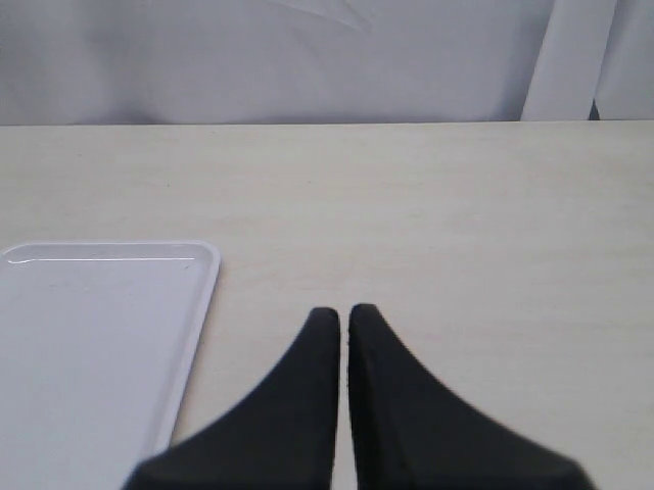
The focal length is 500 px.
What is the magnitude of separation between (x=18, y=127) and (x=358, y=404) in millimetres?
760

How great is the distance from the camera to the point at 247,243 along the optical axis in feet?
1.54

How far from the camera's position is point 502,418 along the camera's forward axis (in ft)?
1.04

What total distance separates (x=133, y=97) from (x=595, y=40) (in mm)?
623

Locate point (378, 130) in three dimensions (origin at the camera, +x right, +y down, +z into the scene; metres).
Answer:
(0.073, -0.132, 0.697)

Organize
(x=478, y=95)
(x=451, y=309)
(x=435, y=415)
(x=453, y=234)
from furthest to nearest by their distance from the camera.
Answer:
1. (x=478, y=95)
2. (x=453, y=234)
3. (x=451, y=309)
4. (x=435, y=415)

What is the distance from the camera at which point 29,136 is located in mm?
675

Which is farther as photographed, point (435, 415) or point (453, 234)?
point (453, 234)

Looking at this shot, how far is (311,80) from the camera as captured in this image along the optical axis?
0.70 m

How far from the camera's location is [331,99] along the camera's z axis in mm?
719

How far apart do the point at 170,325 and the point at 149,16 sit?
45.0 cm

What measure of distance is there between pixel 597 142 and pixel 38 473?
679 mm

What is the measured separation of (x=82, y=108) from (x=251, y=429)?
2.499 ft

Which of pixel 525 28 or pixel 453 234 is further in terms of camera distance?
pixel 525 28

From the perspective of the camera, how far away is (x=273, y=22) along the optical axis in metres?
0.66

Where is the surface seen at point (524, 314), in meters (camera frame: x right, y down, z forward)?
(0.154, 0.069, 0.392)

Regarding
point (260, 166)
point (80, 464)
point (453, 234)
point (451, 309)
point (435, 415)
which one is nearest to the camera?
point (435, 415)

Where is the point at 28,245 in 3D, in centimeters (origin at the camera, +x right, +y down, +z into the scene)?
(-26.6, 1.8, 45.4)

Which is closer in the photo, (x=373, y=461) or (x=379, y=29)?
(x=373, y=461)

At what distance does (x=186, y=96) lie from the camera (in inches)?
28.09

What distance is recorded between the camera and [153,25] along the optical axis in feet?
2.16

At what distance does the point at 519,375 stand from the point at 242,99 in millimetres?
529

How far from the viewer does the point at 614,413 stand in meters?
0.32
